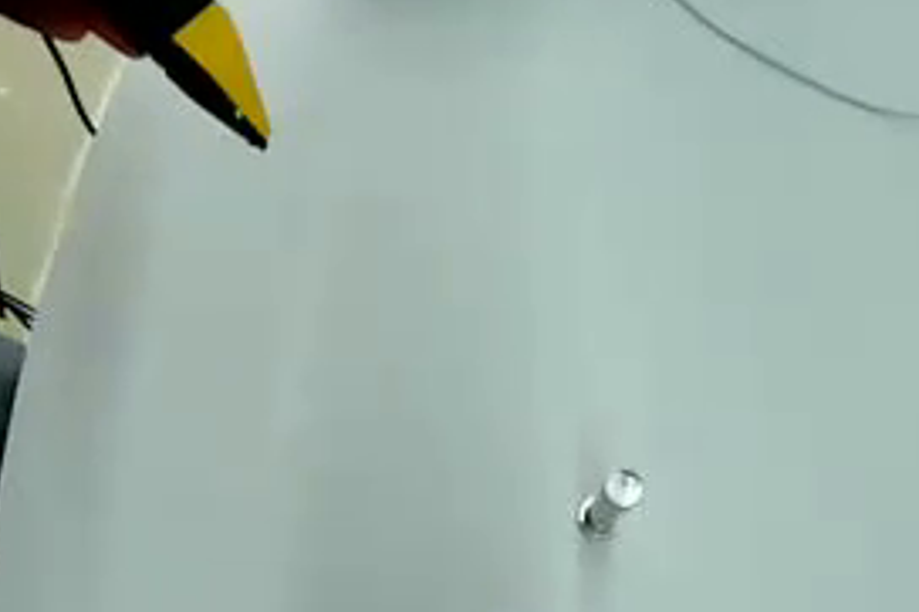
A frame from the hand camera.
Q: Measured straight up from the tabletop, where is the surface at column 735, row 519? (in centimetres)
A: Its height is 0.0 cm.
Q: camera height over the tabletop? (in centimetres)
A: The camera is at 26.1 cm.
